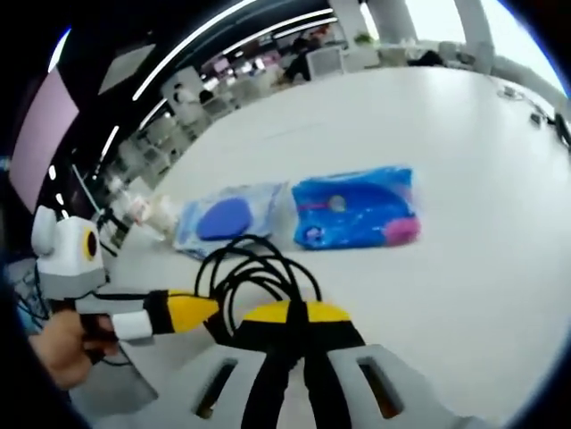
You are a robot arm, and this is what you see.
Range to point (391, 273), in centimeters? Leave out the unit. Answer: 15
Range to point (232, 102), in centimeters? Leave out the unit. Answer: 250
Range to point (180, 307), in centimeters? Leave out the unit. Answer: 12
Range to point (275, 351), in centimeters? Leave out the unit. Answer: 6
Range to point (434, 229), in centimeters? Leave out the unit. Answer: 15
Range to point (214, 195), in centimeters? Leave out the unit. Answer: 33
